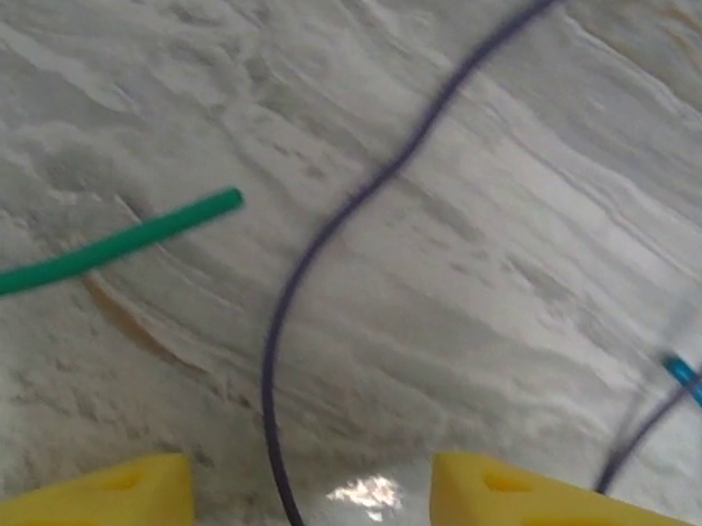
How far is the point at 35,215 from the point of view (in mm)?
79

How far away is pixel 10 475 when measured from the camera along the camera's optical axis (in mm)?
84

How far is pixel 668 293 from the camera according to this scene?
11.1cm

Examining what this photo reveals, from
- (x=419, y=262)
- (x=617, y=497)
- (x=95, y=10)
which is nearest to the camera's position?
(x=95, y=10)

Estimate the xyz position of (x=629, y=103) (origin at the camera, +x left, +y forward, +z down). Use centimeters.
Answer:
(-4.5, 10.2, -2.6)

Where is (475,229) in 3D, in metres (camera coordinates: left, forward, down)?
(-0.019, 0.098, -0.005)

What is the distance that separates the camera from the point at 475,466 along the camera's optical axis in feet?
0.28

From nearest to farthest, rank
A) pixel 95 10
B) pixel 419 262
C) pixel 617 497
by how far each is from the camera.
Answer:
pixel 95 10 → pixel 419 262 → pixel 617 497

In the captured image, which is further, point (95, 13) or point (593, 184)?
point (593, 184)

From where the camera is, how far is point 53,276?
80 millimetres

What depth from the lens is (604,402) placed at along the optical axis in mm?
112

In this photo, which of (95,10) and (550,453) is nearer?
(95,10)

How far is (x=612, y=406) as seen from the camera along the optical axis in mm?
113

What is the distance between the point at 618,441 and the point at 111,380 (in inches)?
3.51

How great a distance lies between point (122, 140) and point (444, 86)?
0.05 m

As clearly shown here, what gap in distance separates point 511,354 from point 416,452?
0.075ft

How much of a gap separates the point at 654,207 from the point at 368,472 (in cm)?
6.6

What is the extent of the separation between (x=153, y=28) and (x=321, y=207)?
0.111 ft

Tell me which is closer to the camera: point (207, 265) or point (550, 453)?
point (207, 265)

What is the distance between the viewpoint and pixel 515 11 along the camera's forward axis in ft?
0.31

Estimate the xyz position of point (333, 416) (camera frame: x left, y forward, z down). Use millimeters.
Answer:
(3, 97, 24)

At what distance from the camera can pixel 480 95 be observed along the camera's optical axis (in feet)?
0.31

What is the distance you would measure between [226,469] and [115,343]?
0.03m
